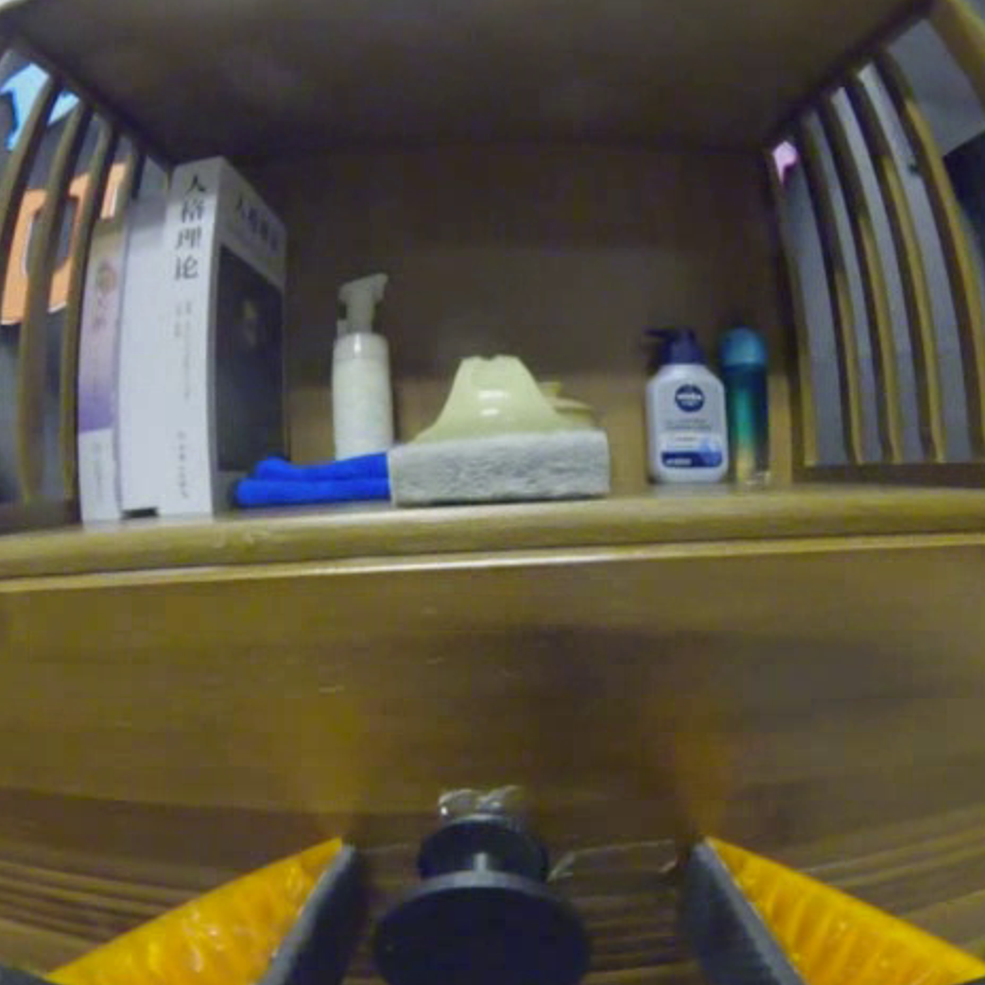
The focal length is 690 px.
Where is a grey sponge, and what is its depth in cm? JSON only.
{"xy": [529, 465], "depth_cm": 20.2}
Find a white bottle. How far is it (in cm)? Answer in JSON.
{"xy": [359, 349], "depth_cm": 46.6}
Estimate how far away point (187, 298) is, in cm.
34.4
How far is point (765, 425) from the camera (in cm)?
52.1
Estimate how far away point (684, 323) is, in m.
0.516
